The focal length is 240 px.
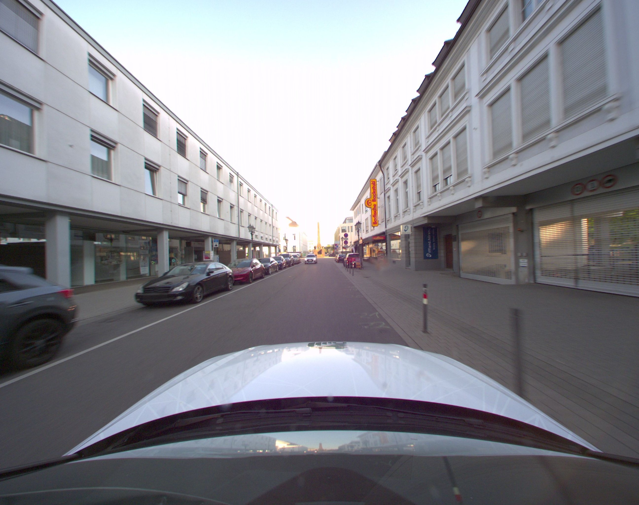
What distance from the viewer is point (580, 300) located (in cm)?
647

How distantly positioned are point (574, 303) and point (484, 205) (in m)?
5.13

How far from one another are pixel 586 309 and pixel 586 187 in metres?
4.74

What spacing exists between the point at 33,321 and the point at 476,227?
1662 cm

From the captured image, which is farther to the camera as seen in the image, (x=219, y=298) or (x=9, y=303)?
(x=219, y=298)

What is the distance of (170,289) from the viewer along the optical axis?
7471 millimetres

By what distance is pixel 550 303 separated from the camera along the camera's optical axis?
20.8 ft

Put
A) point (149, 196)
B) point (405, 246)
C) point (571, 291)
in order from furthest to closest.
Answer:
point (405, 246) → point (149, 196) → point (571, 291)

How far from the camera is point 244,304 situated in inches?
295

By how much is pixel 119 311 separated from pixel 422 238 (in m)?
17.7

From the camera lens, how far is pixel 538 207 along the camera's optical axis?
31.6 feet

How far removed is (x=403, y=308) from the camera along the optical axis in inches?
256

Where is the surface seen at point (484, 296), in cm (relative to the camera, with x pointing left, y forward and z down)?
(-511, 760, 142)

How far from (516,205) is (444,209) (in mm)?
3434

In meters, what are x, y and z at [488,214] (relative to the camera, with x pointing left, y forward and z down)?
(-8.61, 12.48, -1.87)

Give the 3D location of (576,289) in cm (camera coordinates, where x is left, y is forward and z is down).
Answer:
(-836, 793, 126)

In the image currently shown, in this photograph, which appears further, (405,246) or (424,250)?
(405,246)

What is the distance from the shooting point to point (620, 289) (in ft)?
23.0

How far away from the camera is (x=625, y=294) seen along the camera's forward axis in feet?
22.6

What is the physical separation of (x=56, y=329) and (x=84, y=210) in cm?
966

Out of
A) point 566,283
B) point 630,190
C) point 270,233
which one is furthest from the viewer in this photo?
point 270,233

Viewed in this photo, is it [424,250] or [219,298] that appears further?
[424,250]

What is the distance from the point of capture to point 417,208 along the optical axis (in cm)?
1717
